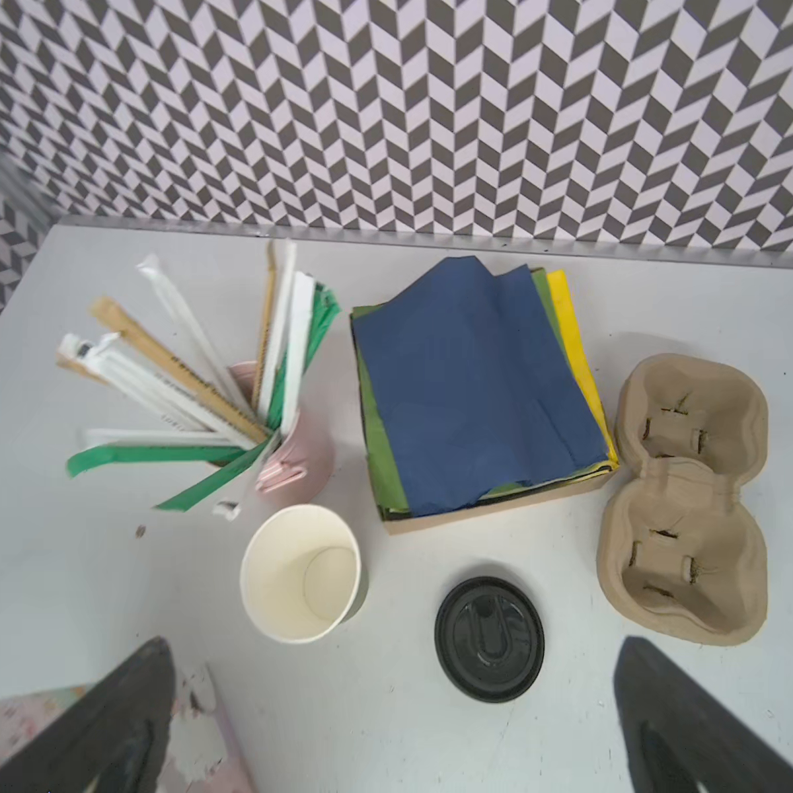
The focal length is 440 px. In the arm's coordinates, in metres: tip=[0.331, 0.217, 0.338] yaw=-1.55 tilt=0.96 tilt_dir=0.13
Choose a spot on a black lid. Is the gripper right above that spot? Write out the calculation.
Black lid: pixel (487, 618)
Going straight down, the gripper lands at: (425, 661)
Error right in the picture ≈ 0.051 m
Error up in the picture ≈ 0.029 m
Picture right, in the arm's axes = (cos(yaw), sin(yaw)) = (cos(-1.55), sin(-1.55)) = (0.021, -1.000)
Picture up, in the arm's axes = (-sin(yaw), cos(yaw)) = (1.000, 0.021)
Move = error right * picture right + error up * picture up = 0.051 * (0.021, -1.000) + 0.029 * (1.000, 0.021) = (0.030, -0.050) m
Target = tip + move = (0.331, 0.217) + (0.030, -0.050) = (0.361, 0.167) m
Distance to move = sqrt(0.030^2 + (-0.050)^2) = 0.058 m
Lined up (within 0.02 m)? 0.058 >= 0.02, so no
